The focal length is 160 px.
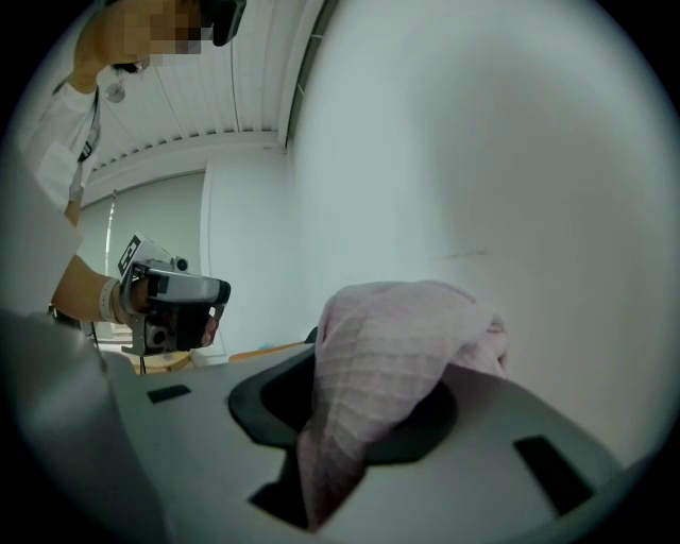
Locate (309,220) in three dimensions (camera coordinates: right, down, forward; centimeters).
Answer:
(-19.7, -28.9, 94.1)

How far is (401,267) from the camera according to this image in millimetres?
302

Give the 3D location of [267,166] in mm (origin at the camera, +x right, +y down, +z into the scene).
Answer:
(-829, -1128, 1511)

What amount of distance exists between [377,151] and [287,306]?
150.1 centimetres

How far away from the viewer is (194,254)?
1.342 m

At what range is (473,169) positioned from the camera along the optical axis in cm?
14.7

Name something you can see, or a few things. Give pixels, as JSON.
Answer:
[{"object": "pink cloth", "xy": [388, 350]}]

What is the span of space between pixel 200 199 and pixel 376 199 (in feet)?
6.693

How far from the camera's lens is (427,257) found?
0.240 metres

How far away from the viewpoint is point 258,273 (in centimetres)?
144.6

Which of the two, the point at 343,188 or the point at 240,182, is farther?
the point at 240,182

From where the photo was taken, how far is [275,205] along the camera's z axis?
152.8 cm

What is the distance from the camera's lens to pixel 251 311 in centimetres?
140.2

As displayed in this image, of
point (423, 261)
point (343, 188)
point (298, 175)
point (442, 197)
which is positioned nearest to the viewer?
point (442, 197)

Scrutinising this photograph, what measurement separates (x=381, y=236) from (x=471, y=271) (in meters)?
0.206

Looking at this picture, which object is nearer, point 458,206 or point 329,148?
point 458,206

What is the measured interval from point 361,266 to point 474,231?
29.5 centimetres

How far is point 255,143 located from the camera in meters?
1.407
